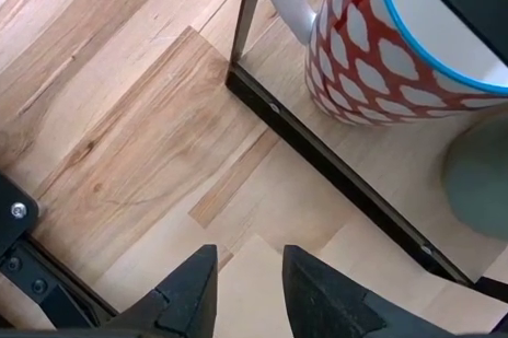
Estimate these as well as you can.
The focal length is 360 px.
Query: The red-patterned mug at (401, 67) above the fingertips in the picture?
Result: yes
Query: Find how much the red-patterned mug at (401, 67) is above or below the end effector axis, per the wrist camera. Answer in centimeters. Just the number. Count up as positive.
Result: 5.7
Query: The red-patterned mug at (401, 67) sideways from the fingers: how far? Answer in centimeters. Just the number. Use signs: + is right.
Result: 4.5
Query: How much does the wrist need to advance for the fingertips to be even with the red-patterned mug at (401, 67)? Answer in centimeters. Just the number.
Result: 2.1
